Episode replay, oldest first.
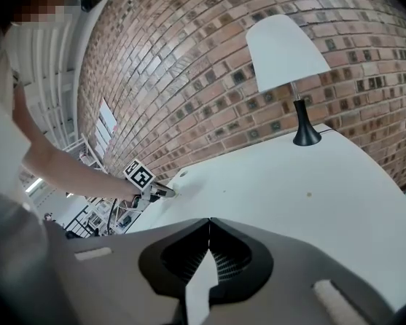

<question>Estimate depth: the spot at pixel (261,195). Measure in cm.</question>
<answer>22.5</answer>
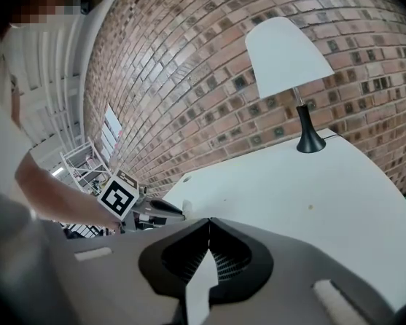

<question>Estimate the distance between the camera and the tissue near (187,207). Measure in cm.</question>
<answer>27.5</answer>
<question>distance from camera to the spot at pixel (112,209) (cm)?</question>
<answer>16.6</answer>
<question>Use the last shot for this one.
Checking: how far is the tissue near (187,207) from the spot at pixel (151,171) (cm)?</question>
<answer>83.3</answer>
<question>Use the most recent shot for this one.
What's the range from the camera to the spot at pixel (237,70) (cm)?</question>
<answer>33.4</answer>
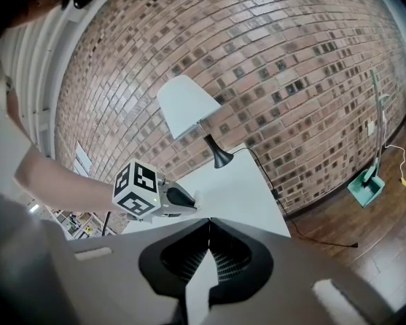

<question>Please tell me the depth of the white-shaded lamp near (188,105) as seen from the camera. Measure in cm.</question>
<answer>31.5</answer>
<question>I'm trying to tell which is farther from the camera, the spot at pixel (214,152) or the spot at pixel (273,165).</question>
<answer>spot at pixel (273,165)</answer>
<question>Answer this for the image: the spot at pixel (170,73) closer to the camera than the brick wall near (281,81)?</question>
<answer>No.</answer>
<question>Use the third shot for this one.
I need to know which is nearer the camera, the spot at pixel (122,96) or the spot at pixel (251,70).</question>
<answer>spot at pixel (251,70)</answer>
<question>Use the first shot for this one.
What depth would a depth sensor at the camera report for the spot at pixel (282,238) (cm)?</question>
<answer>5.8</answer>
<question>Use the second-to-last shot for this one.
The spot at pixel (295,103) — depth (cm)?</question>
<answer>29.8</answer>
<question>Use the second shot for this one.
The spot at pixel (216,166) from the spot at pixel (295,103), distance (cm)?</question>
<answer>44.5</answer>
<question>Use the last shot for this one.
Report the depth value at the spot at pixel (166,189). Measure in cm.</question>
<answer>25.5</answer>
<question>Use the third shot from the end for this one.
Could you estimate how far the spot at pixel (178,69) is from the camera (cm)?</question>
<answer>42.0</answer>
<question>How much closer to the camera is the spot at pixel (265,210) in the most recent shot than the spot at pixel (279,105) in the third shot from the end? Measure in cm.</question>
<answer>18.0</answer>
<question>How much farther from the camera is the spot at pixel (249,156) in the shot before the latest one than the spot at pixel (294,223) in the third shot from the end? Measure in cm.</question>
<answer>32.0</answer>
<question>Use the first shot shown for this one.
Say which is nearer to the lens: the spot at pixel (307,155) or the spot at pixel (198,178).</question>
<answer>spot at pixel (307,155)</answer>
